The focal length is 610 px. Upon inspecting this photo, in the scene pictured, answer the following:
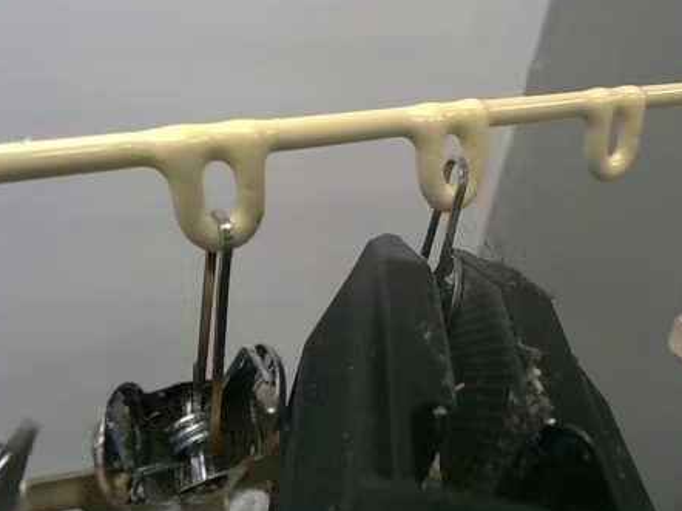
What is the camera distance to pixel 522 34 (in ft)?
2.62

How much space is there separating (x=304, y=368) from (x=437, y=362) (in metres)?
0.02

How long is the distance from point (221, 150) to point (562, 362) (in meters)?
0.06

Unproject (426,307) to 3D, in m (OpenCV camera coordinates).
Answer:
(0.011, 0.006, 0.075)

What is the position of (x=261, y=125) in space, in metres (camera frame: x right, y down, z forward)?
(-0.014, -0.023, 0.105)

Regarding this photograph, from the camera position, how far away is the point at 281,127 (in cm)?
10.7

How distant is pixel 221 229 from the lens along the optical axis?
0.365ft

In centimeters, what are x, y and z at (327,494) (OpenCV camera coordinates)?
(-0.1, 2.4, 6.2)

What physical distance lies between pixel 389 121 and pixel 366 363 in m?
0.06

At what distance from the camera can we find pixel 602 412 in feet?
0.22

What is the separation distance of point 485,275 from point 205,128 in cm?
5.0

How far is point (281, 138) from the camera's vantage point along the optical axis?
0.351ft

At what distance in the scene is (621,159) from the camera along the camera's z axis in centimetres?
14.0

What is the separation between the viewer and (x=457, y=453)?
0.07 m

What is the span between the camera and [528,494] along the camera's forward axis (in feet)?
0.21

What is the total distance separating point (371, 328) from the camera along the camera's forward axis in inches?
2.89
